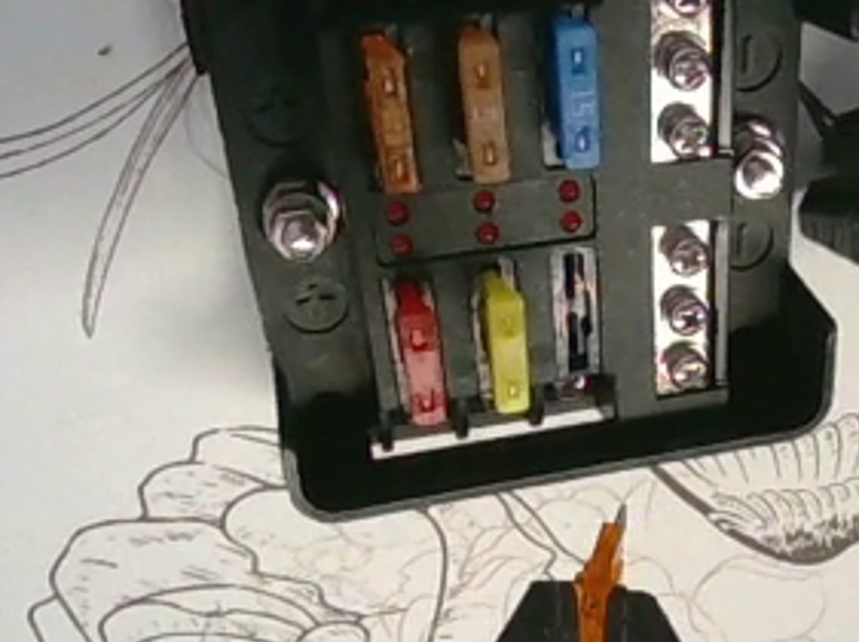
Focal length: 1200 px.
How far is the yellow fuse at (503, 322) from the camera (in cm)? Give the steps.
Actual size ≈ 2.2 cm
Edge pixels: (499, 272), (512, 415)
Size in pixels = √((512 − 499)² + (415 − 272)²) = 144 px
Distance from the camera = focal length × actual size / size in pixels = 1200 × 2.2 / 144 = 18.3 cm
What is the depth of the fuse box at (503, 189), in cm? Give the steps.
Actual size ≈ 8.2 cm
Edge pixels: (241, 210), (792, 166)
Size in pixels = √((792 − 241)² + (210 − 166)²) = 553 px
Distance from the camera = focal length × actual size / size in pixels = 1200 × 8.2 / 553 = 17.8 cm
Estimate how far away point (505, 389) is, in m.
0.181
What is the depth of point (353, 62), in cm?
15.7
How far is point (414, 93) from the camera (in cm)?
16.0
